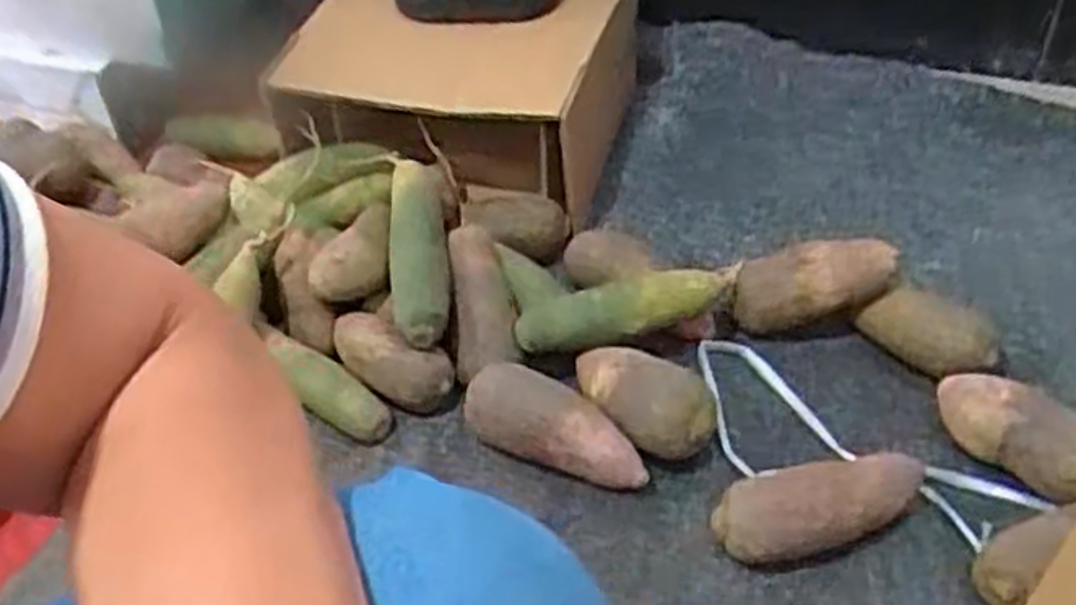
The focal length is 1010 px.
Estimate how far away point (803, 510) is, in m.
0.801
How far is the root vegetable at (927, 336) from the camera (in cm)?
94.7
